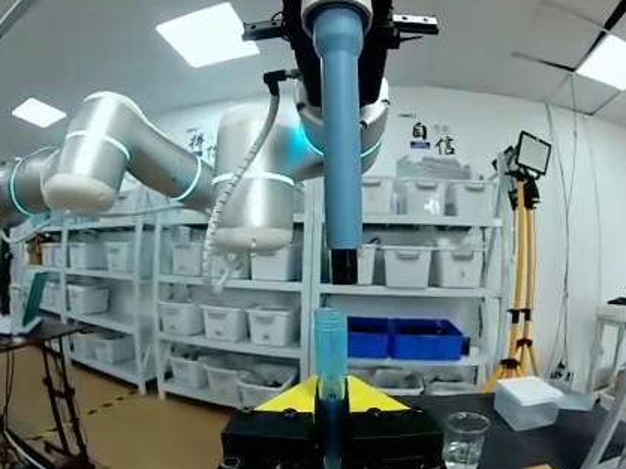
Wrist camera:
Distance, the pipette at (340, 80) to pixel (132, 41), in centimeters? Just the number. 263
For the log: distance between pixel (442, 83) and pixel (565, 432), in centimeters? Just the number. 265
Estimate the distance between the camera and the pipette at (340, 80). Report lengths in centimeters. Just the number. 9
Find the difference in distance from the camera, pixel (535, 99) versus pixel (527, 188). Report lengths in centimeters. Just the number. 54
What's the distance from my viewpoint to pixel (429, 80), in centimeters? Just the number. 230
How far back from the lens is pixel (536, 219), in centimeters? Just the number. 209
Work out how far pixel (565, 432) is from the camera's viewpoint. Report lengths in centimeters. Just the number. 34
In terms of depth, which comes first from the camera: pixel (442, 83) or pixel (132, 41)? pixel (132, 41)
